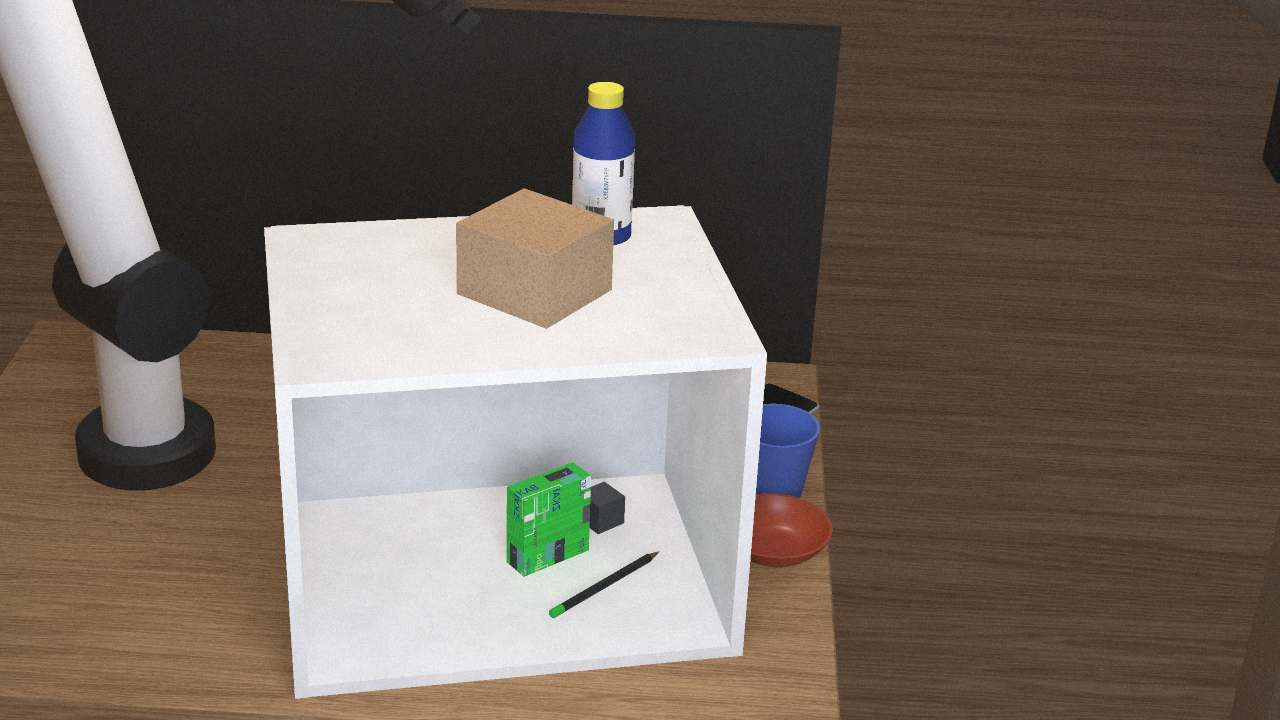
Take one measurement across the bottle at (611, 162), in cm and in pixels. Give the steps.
Real size ≈ 5.2 cm
Endpoints: (573, 162), (633, 163)
Apparent size = √((633 - 573)² + (163 - 162)²) = 60 px
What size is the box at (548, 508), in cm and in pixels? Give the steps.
Real size ≈ 9.0 cm
Endpoints: (547, 566), (549, 471)
Apparent size = √((549 - 547)² + (566 - 471)²) = 95 px
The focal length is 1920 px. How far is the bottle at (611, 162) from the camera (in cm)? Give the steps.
Depth = focal length × real size / apparent size = 1920 × 5.2 / 60 = 166.4 cm
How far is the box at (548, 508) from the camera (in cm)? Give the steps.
Depth = focal length × real size / apparent size = 1920 × 9.0 / 95 = 181.9 cm
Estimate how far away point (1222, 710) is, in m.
3.049
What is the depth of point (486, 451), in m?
1.854
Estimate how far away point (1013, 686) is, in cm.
308.1
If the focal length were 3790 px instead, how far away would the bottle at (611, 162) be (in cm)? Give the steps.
Depth = focal length × real size / apparent size = 3790 × 5.2 / 60 = 328.5 cm
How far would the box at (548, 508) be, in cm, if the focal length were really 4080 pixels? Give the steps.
Depth = focal length × real size / apparent size = 4080 × 9.0 / 95 = 386.5 cm
